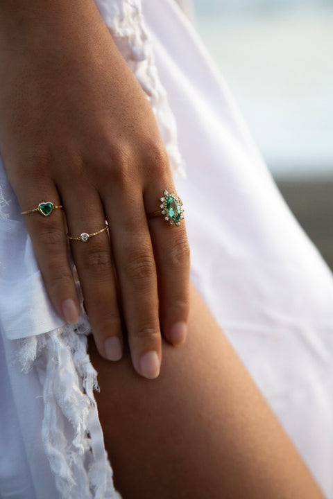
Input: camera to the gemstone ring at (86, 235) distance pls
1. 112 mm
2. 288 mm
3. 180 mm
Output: 2
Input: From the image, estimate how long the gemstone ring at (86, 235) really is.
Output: 17 mm
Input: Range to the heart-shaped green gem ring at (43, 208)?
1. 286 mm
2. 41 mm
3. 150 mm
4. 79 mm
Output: 1
